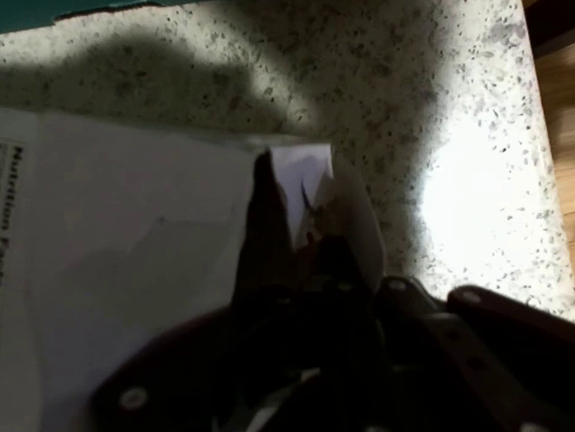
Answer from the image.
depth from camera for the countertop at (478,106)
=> Approximately 261 mm
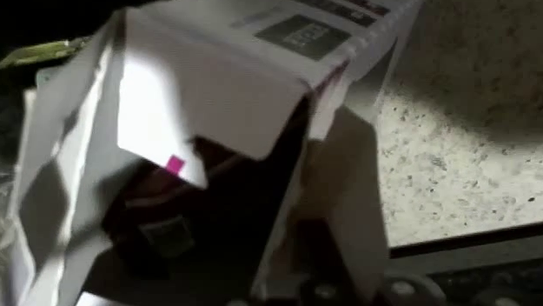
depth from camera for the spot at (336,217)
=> Approximately 166 mm
